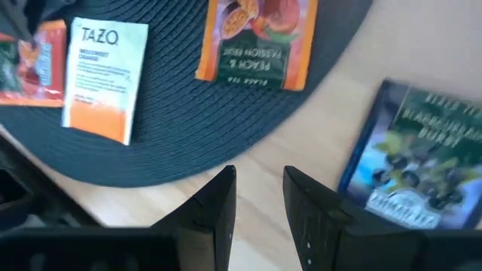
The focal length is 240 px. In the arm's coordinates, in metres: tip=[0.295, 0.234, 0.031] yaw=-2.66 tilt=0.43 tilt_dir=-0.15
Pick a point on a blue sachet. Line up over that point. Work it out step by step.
Blue sachet: pixel (410, 157)
Where the gripper would land: (281, 160)
Gap right in the picture ≈ 0.065 m
Gap up in the picture ≈ 0.006 m
Picture right, in the arm's axes = (cos(yaw), sin(yaw)) = (cos(-2.66), sin(-2.66)) = (-0.886, -0.463)
Picture up, in the arm's axes = (-sin(yaw), cos(yaw)) = (0.463, -0.886)
Move = gap right × picture right + gap up × picture up = 0.065 × (-0.886, -0.463) + 0.006 × (0.463, -0.886) = (-0.055, -0.035) m
Goal = tip + move = (0.295, 0.234) + (-0.055, -0.035) = (0.240, 0.199) m
Length of the move = √((-0.055)² + (-0.035)²) = 0.065 m
Lined up to begin with (within 0.02 m)? 0.065 ≥ 0.02, so no
